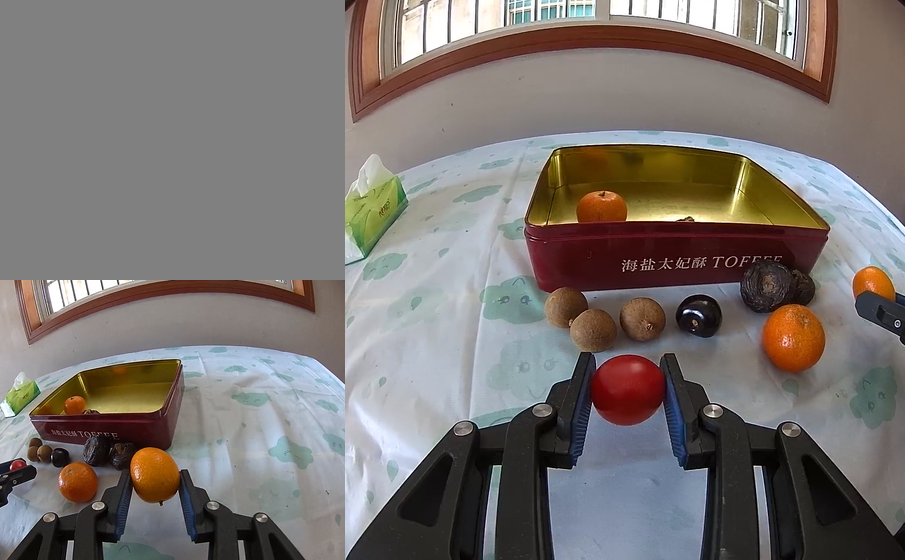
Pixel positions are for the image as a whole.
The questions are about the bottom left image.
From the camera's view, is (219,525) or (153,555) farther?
(153,555)

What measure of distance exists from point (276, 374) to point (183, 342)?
436 mm

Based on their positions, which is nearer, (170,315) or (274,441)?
(274,441)

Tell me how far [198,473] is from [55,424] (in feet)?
0.644

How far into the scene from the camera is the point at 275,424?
0.200 m

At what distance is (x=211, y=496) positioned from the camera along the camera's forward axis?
134mm

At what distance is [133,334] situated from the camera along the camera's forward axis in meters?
0.658

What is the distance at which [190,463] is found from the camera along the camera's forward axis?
16.8cm

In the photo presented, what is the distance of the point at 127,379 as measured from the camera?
336 mm

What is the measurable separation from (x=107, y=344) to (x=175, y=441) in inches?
27.30

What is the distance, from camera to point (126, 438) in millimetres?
182

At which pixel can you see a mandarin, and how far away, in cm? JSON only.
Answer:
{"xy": [155, 474], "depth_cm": 10.0}

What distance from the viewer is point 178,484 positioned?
0.351ft

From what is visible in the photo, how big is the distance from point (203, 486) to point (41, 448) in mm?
211

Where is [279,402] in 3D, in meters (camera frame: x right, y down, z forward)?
(0.182, -0.032, 0.241)

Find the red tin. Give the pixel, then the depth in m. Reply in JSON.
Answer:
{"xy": [107, 434], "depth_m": 0.183}

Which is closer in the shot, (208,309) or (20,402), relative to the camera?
(20,402)

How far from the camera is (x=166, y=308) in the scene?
579mm

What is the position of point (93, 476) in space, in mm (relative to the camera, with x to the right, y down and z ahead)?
(-75, 54, 141)
